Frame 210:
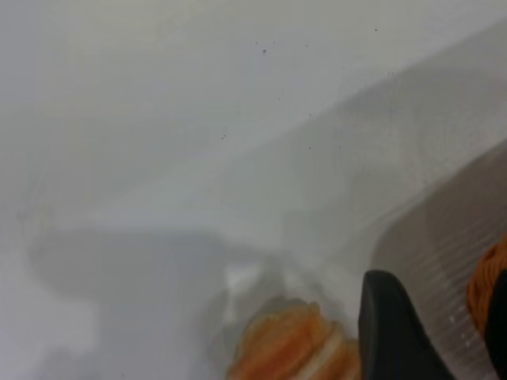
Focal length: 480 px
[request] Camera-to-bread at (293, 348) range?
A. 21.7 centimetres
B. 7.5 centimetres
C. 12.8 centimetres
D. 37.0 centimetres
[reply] A. 21.7 centimetres
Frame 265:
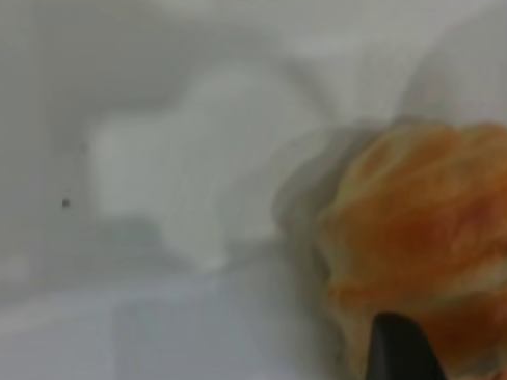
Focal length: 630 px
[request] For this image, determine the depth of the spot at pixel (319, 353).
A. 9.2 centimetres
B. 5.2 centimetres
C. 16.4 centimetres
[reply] C. 16.4 centimetres
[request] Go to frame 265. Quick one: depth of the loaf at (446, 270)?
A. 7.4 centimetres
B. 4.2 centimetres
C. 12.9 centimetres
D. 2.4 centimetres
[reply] C. 12.9 centimetres
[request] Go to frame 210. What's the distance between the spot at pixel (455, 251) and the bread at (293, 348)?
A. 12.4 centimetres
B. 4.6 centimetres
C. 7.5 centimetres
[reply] A. 12.4 centimetres
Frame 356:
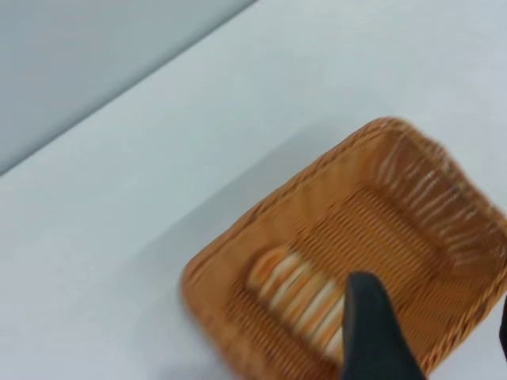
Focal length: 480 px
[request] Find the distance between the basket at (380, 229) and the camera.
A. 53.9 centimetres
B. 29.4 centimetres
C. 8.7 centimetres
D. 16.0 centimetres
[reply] A. 53.9 centimetres
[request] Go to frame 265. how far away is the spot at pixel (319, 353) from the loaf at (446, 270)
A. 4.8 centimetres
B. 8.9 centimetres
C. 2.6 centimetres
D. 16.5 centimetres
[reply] A. 4.8 centimetres
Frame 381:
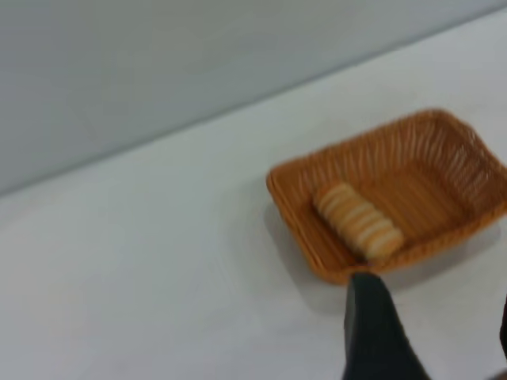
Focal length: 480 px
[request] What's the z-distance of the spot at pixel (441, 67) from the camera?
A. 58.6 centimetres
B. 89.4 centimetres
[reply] B. 89.4 centimetres
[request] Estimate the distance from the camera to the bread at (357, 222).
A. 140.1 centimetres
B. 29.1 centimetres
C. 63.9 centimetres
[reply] C. 63.9 centimetres
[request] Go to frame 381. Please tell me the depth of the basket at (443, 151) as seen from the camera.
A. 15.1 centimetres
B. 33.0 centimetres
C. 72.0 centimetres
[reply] C. 72.0 centimetres
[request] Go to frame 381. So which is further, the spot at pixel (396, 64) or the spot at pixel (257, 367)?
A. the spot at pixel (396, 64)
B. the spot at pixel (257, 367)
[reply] A. the spot at pixel (396, 64)
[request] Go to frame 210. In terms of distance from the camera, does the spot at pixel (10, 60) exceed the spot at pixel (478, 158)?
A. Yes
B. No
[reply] B. No
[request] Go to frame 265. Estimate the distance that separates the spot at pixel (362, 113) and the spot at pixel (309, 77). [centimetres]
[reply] 1.8 centimetres
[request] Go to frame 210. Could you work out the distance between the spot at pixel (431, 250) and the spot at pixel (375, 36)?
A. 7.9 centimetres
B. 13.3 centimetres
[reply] B. 13.3 centimetres
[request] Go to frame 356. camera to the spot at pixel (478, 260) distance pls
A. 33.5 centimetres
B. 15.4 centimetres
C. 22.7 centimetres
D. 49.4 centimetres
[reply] D. 49.4 centimetres
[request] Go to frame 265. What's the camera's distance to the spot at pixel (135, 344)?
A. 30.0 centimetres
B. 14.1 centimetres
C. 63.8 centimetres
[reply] B. 14.1 centimetres
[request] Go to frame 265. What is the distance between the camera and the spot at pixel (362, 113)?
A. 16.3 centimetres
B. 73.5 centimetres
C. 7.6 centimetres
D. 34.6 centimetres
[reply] A. 16.3 centimetres
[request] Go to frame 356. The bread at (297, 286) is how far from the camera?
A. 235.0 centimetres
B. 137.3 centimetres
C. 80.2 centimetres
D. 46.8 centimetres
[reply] D. 46.8 centimetres
